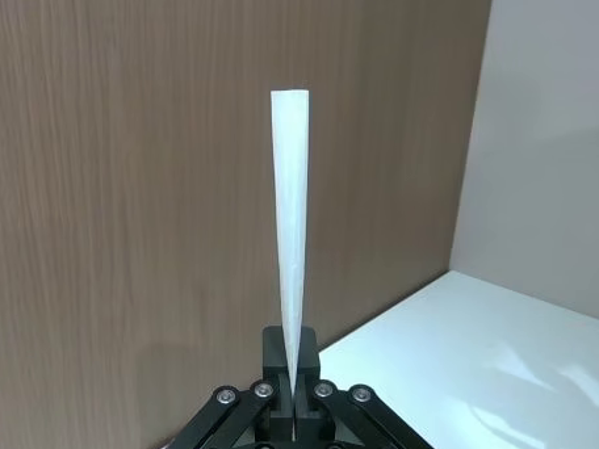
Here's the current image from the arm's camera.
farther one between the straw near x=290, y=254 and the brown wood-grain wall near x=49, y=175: The brown wood-grain wall
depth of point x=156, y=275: 388 millimeters
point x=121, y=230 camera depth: 352 millimeters
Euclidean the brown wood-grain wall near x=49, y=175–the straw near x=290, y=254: 217 millimeters
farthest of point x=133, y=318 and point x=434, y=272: Point x=434, y=272
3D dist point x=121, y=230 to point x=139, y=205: 22 millimeters
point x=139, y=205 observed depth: 358 millimeters
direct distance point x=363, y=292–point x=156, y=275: 316 millimeters
